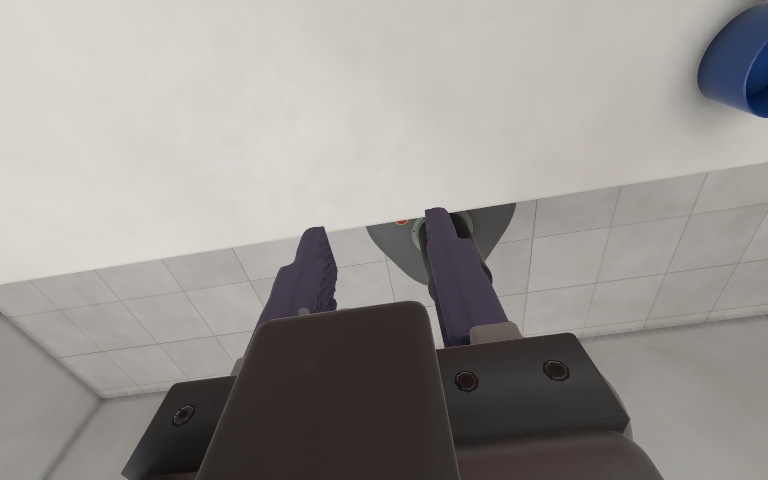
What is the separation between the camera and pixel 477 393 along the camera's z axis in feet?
0.203

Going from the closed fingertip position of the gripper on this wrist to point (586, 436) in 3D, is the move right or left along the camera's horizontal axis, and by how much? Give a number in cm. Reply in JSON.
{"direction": "right", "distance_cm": 3.6}

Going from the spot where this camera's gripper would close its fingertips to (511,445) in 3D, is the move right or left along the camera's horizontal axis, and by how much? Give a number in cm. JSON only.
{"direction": "right", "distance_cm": 2.4}

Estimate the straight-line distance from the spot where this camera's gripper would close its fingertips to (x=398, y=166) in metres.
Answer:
0.244

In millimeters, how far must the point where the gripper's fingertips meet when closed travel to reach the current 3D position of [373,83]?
241

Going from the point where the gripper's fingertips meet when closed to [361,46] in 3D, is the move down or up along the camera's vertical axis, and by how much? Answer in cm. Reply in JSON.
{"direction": "up", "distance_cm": 19.3}

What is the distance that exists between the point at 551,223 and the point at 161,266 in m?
1.696

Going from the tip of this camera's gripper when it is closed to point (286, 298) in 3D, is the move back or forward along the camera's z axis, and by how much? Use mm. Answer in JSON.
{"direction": "back", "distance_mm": 48}

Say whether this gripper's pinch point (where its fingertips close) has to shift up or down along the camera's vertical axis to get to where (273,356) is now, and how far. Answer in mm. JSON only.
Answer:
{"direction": "down", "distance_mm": 18}

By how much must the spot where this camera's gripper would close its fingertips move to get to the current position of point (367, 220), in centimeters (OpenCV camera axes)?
(-1.9, -2.7, 26.6)

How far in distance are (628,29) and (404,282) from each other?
125.0cm

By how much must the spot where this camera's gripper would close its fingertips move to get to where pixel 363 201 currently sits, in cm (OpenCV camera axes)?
(-2.4, -5.0, 25.0)

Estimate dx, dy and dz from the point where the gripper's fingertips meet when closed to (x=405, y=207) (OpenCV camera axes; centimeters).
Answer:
(3.1, -4.3, 25.7)

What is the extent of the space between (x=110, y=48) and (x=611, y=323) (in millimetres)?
2104

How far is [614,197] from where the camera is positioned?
1267 millimetres

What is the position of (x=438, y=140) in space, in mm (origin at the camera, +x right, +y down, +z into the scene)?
(63, -115, 368)

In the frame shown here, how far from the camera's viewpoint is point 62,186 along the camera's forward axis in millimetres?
388

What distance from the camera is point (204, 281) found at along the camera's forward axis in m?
1.453

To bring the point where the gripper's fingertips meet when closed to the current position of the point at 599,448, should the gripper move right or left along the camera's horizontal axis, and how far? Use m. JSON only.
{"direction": "right", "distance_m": 0.037}

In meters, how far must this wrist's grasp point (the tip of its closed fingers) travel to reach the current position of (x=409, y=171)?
0.247
